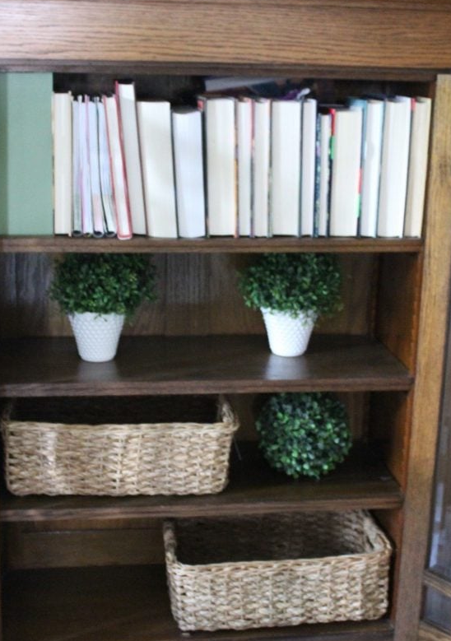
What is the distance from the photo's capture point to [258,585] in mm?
1930

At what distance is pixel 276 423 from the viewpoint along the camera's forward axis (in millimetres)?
1976

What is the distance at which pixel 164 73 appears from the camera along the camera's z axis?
1.68 meters

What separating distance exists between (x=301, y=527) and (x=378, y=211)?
75cm

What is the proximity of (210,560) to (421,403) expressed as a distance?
0.62m

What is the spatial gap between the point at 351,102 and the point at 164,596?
109cm

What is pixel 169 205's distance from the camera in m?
1.78

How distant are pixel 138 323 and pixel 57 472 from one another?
1.32 feet

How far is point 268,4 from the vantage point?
1609mm

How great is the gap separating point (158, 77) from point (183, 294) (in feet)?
1.49

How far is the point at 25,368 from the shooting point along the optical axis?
189cm

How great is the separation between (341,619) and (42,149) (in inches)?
43.0

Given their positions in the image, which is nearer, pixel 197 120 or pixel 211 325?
pixel 197 120

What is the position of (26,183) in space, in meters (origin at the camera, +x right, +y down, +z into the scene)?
(-0.35, -0.24, 1.73)

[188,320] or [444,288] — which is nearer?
[444,288]

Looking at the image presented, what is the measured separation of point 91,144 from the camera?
1742mm

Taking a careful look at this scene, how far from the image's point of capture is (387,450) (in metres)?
2.06

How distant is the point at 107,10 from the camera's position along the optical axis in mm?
1583

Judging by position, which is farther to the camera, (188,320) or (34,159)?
(188,320)

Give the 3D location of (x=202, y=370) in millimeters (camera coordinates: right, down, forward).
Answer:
(-44, 97, 1897)

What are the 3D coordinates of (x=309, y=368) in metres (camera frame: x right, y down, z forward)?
(0.16, 0.09, 1.92)
